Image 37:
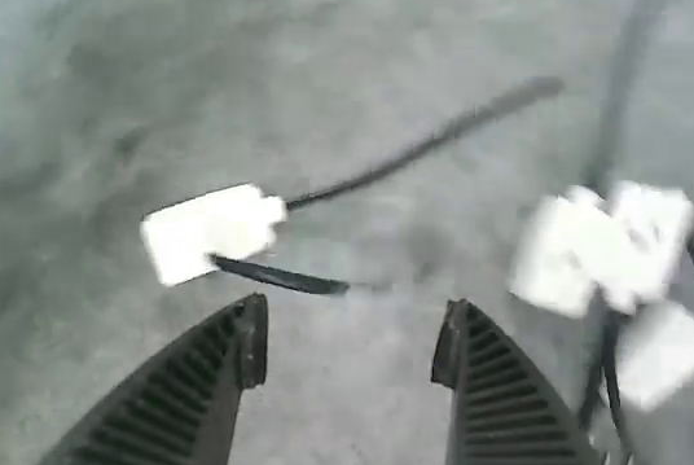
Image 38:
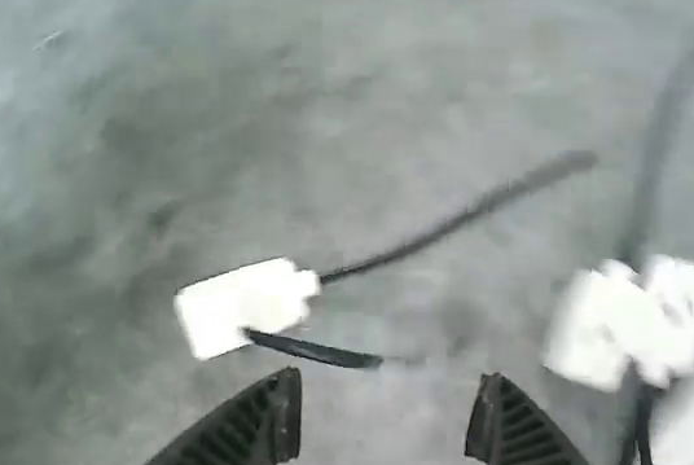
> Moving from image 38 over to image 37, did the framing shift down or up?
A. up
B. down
B
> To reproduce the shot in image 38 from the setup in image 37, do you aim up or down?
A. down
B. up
B
